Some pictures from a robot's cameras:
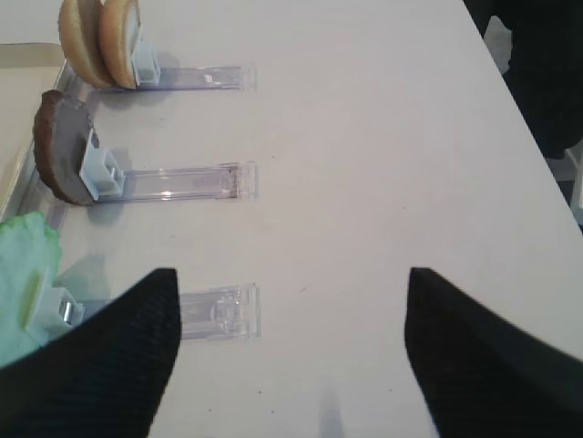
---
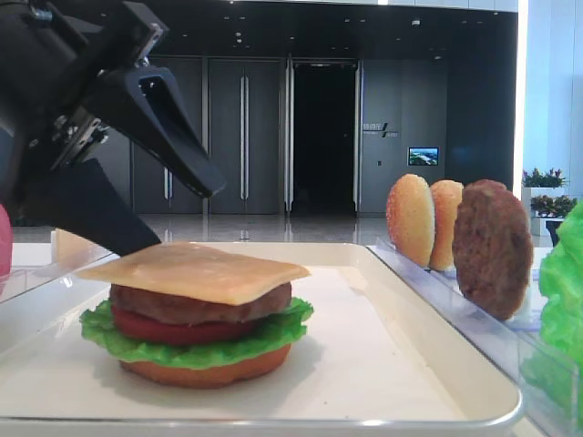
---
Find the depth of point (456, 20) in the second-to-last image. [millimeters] 539 millimeters.
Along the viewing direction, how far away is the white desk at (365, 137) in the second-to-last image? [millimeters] 416 millimeters.
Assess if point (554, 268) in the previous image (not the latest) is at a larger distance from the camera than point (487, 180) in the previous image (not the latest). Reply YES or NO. NO.
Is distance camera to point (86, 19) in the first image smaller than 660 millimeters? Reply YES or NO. YES.
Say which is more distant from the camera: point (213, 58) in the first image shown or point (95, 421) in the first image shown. Point (213, 58) in the first image shown.
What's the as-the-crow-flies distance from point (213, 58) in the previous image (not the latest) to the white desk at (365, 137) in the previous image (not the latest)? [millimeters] 189 millimeters.
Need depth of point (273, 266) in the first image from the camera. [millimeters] 328 millimeters.
